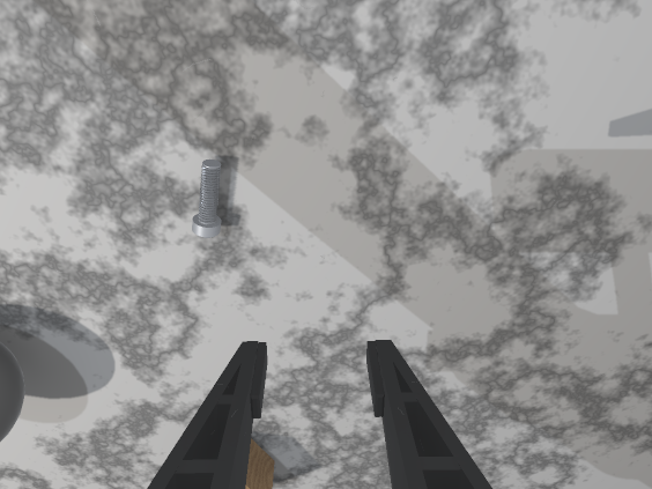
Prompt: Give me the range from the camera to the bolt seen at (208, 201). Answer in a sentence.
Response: The bolt seen at (208, 201) appears at a camera distance of 0.231 m.

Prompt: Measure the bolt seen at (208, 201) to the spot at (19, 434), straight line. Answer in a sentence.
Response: The distance of the bolt seen at (208, 201) from the spot at (19, 434) is about 0.215 m.

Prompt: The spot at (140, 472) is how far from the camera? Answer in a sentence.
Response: Looking through the camera, the spot at (140, 472) is about 0.349 m away.

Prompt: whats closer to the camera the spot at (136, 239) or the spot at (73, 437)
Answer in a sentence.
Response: For the spot at (136, 239) versus the spot at (73, 437), closer to the camera is the spot at (136, 239).

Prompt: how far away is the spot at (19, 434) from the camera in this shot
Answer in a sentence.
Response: In this image, the depth of the spot at (19, 434) is roughly 0.327 m.

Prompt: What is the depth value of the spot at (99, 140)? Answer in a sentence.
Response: From the lens, the spot at (99, 140) is about 0.225 m away.

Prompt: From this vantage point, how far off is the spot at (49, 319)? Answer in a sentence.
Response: The depth at the spot at (49, 319) is 0.277 m.

